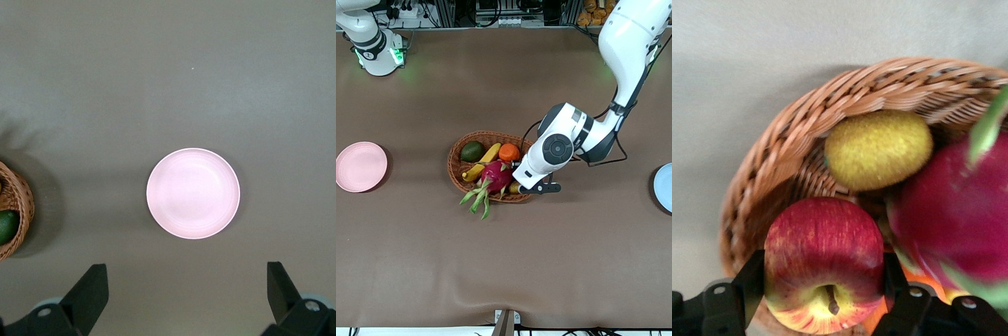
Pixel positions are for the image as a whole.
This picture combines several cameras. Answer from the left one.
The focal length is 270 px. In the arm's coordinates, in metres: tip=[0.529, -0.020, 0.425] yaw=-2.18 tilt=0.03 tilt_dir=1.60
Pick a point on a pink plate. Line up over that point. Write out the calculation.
Pink plate: at (192, 193)
Going straight down, the gripper lands at: (202, 171)
Error right in the image ≈ -0.022 m
Error up in the image ≈ -0.048 m
Image right, in the arm's axes = (cos(yaw), sin(yaw)) = (cos(-2.18), sin(-2.18)) = (-0.572, -0.820)
Image up, in the arm's axes = (-sin(yaw), cos(yaw)) = (0.820, -0.572)
Move = error right × image right + error up × image up = -0.022 × (-0.572, -0.820) + (-0.048) × (0.820, -0.572) = (-0.027, 0.045) m
Goal = tip + move = (0.529, -0.020) + (-0.027, 0.045) = (0.502, 0.025) m
Length of the move = √((-0.027)² + 0.045²) = 0.052 m
Lined up already (within 0.02 m)? 0.052 ≥ 0.02, so no
